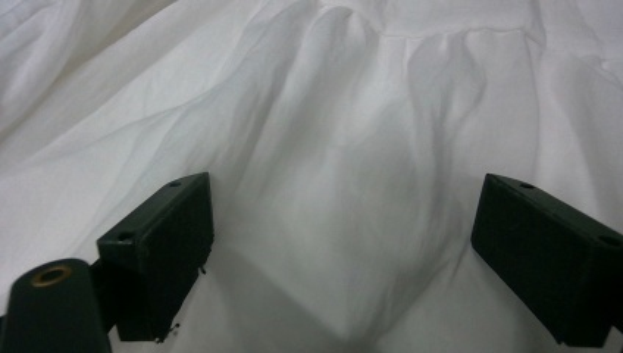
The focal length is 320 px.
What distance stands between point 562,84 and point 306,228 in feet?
0.386

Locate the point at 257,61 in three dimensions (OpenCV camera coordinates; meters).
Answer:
(-0.025, -0.055, 0.150)

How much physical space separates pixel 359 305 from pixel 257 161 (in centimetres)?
6.7

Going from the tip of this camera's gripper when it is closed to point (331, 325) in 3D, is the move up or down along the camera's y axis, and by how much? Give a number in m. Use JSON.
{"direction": "down", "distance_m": 0.040}

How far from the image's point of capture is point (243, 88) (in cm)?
14.3

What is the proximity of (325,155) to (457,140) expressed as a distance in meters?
0.053

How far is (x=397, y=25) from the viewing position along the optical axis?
0.159 metres

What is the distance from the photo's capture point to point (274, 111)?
14.0cm

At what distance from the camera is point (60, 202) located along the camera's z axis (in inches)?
5.17

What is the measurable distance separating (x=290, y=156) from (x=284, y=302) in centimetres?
5.6

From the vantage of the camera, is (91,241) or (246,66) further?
(246,66)

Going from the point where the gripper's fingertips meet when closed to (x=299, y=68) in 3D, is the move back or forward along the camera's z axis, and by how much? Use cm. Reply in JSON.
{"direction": "forward", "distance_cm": 3.5}

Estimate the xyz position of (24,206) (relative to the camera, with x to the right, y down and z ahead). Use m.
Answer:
(-0.120, 0.012, 0.132)

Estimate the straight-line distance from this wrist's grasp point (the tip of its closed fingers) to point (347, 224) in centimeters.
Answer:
1.0

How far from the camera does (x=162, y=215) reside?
0.072m

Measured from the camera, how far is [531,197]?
0.075m

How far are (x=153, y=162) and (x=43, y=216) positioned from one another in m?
0.049

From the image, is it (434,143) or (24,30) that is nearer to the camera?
(434,143)

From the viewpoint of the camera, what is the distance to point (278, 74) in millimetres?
147

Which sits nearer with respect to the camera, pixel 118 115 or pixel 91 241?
pixel 91 241

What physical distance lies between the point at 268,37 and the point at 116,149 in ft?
0.287

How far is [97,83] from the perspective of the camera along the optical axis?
0.538ft

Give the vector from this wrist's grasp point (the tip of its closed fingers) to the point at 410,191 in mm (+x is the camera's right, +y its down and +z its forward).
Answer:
(28, -3, 6)

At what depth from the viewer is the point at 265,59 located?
0.150m

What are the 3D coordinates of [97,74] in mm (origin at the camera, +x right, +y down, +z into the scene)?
(-112, -54, 166)
